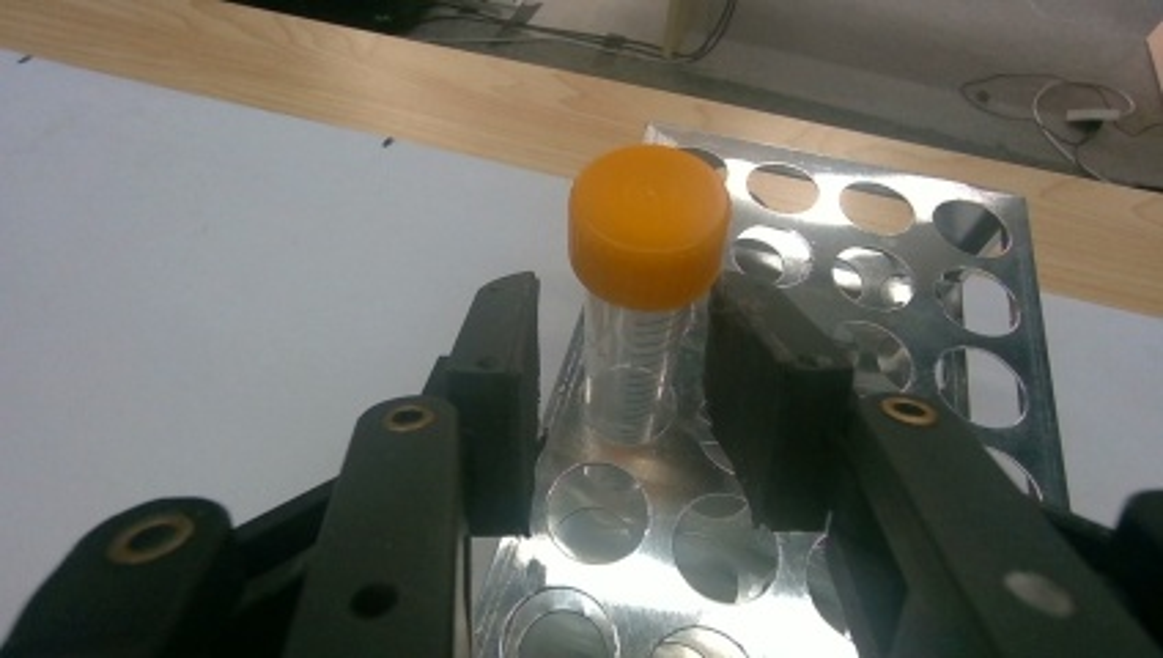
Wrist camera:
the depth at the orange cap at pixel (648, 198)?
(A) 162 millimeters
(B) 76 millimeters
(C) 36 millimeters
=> B
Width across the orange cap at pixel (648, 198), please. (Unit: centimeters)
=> 2.0 centimeters
